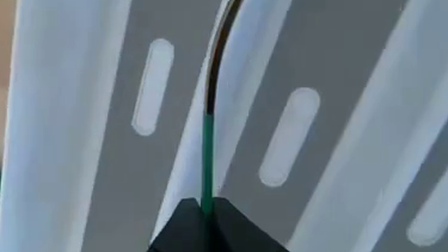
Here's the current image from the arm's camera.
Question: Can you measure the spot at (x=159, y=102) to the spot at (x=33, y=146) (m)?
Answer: 0.071 m

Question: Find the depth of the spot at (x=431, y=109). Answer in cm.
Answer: 14.8 cm

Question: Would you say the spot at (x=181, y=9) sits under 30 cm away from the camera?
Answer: Yep

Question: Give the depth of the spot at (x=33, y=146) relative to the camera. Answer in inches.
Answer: 7.2 in

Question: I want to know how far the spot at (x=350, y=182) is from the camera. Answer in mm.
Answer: 161 mm

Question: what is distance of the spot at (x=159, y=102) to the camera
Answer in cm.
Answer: 16.7 cm

